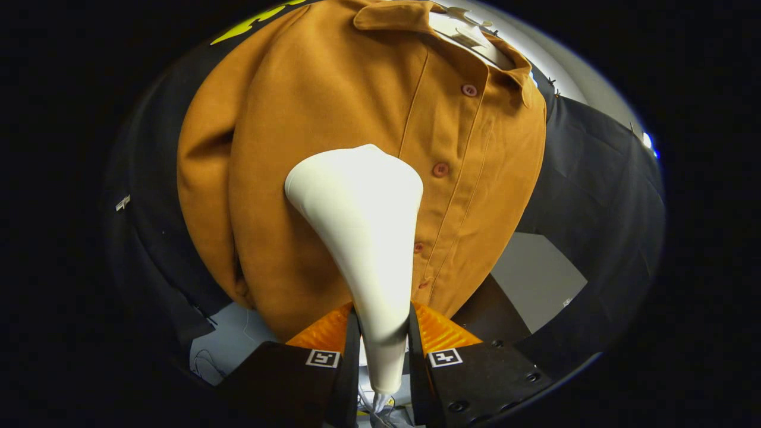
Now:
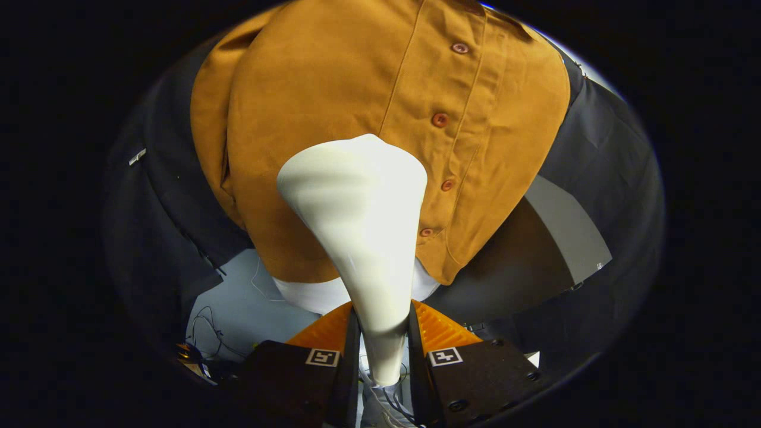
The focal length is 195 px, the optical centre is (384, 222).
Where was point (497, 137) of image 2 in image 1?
[468, 242]
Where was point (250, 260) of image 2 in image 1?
[238, 313]
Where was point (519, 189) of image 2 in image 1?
[486, 270]
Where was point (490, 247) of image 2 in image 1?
[466, 309]
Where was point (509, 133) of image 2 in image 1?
[479, 236]
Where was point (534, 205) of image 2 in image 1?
[500, 277]
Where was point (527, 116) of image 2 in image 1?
[495, 218]
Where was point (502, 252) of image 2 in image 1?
[476, 313]
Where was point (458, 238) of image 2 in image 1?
[438, 310]
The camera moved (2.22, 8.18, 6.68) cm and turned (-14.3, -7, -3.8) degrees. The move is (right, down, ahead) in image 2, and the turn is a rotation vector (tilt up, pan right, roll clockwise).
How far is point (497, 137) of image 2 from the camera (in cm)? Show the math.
In image 1: (468, 242)
Lens distortion: too large to triangulate
Depth by eye ≈ 15.6 cm
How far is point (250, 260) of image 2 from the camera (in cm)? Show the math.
In image 1: (238, 313)
Lens distortion: too large to triangulate
Depth by eye ≈ 97.4 cm
